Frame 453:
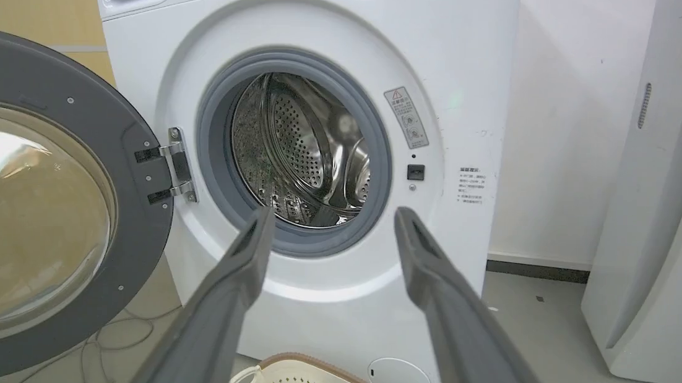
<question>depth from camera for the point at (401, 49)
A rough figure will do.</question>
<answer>14 inches, roughly.</answer>
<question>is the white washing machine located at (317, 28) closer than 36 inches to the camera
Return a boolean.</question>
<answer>True</answer>
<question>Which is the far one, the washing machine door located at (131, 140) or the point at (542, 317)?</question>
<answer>The point at (542, 317), it's more distant.</answer>
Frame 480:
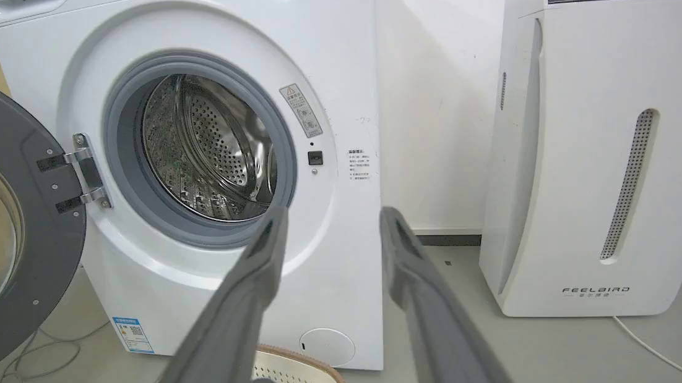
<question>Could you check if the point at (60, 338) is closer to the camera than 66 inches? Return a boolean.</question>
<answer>True</answer>
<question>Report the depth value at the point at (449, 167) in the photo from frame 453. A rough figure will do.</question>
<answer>Roughly 15 inches from the viewpoint.</answer>
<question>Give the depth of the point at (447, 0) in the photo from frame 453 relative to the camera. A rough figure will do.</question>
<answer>I'd estimate 13 inches.</answer>
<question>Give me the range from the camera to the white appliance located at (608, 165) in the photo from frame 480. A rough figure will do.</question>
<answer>22 inches.</answer>
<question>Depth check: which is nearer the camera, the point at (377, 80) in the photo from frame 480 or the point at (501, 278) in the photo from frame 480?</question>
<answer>I'd say the point at (377, 80) in the photo from frame 480.</answer>
